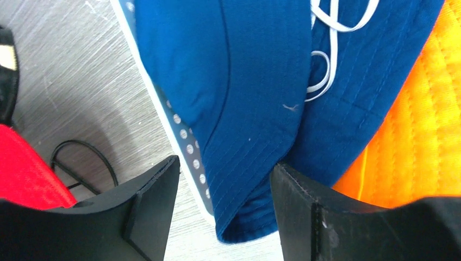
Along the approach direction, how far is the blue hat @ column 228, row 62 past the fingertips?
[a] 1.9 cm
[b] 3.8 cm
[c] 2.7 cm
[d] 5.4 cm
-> [d] 5.4 cm
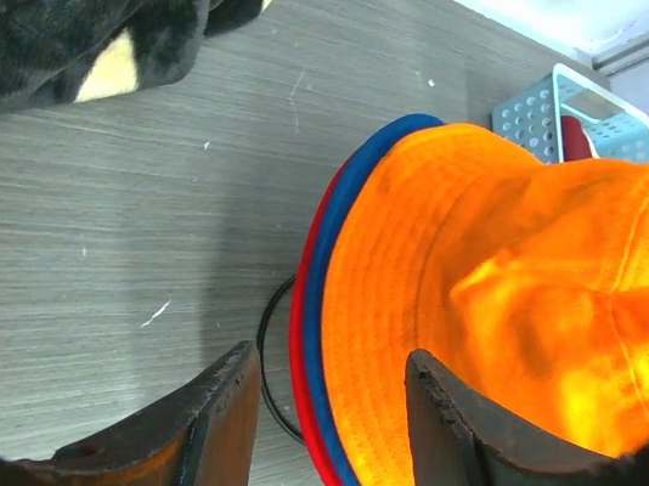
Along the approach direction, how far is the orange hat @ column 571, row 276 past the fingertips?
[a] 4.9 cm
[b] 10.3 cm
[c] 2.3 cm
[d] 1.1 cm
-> [a] 4.9 cm
